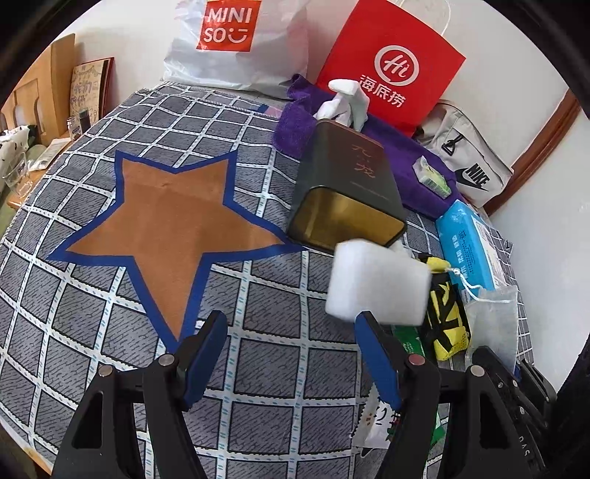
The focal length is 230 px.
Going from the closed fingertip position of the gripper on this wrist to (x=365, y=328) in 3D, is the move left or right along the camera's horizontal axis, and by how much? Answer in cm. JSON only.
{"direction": "right", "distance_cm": 3.6}

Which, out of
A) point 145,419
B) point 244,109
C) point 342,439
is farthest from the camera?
point 244,109

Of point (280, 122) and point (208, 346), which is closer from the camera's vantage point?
point (208, 346)

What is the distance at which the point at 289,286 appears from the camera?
6.29 inches

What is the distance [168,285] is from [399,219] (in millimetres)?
162

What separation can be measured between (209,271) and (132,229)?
6.9 centimetres

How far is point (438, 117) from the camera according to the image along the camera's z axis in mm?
355

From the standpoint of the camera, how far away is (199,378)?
0.229 feet

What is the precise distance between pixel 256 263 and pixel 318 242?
53 mm

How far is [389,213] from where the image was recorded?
0.472 feet

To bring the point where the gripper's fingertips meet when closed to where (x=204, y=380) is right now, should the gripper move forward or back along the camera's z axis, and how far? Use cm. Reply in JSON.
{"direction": "back", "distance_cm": 5.7}

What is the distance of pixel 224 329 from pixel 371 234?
0.122 m

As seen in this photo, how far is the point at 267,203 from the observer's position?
7.48 inches

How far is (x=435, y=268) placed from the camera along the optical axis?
0.186 meters

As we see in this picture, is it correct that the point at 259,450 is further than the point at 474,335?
No

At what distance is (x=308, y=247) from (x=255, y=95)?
11.69 inches

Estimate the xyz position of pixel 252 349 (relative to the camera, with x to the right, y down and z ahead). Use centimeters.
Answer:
(-2.3, 5.6, 12.7)

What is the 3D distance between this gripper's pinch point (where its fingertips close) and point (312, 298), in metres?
0.035

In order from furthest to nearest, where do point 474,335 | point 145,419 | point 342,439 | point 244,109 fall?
point 244,109, point 474,335, point 342,439, point 145,419

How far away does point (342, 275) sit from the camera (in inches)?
5.59

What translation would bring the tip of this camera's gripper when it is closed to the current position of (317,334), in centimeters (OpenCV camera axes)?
(1.8, 1.8, 1.5)

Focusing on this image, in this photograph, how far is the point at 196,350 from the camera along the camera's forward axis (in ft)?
0.252

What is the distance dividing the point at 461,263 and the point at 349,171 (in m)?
0.196

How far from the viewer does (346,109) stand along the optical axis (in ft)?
0.941

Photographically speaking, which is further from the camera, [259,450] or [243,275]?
[243,275]

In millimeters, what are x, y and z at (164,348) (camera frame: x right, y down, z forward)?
(-74, 54, 110)

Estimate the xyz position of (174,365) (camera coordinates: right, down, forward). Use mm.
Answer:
(-42, 40, 67)
